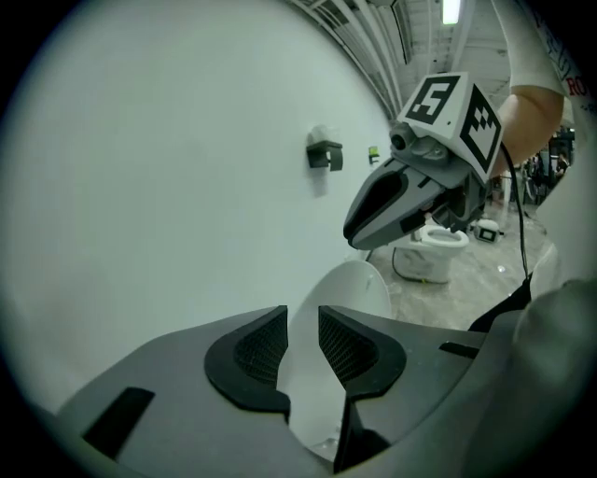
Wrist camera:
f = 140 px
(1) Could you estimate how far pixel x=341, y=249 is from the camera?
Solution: 96.6 cm
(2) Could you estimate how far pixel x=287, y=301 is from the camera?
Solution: 59.1 cm
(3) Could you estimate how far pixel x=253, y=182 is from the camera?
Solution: 42.6 cm
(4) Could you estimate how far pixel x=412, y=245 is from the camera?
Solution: 94.1 cm
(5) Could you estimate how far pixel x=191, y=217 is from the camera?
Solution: 30.1 cm
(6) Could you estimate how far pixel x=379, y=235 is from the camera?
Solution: 13.0 cm
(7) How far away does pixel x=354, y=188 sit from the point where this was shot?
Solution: 106.8 cm
